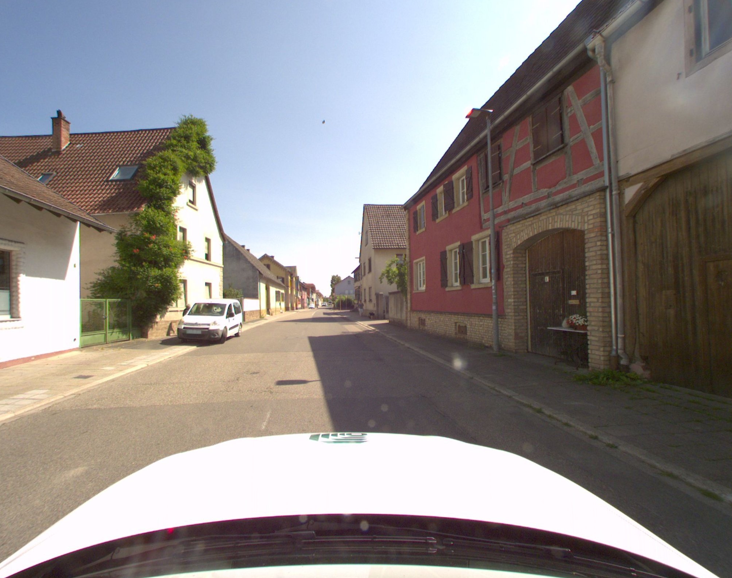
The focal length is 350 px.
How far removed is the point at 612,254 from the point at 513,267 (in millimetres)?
2802

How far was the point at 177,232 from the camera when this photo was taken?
16.6m

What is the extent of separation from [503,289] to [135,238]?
1366 cm

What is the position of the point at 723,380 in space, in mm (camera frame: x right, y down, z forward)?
(4953, 1272, 5419)

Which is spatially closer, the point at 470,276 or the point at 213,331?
the point at 470,276

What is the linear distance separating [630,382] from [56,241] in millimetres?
14139

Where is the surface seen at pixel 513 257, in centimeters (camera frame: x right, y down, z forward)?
(373, -79, 955)

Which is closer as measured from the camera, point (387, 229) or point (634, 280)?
point (634, 280)

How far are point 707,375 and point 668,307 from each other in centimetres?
108

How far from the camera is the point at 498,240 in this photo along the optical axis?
1042 centimetres

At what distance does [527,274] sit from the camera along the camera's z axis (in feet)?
31.5

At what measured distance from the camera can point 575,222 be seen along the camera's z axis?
24.5 ft

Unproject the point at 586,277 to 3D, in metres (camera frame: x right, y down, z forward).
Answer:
(4.14, -0.20, 7.18)

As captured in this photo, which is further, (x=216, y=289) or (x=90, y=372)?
(x=216, y=289)

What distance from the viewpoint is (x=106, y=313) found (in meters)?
14.2

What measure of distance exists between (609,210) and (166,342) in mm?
14233

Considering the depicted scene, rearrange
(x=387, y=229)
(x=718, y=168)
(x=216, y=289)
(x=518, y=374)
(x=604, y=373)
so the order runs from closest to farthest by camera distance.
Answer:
(x=718, y=168)
(x=604, y=373)
(x=518, y=374)
(x=216, y=289)
(x=387, y=229)

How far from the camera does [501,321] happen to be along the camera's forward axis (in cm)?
1011

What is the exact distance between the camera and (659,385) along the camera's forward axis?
236 inches

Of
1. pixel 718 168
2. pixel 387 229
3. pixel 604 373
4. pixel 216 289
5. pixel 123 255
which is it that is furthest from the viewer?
pixel 387 229

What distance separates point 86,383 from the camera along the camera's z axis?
21.5 ft

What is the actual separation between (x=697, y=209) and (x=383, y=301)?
2262 centimetres

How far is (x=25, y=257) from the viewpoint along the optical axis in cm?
849
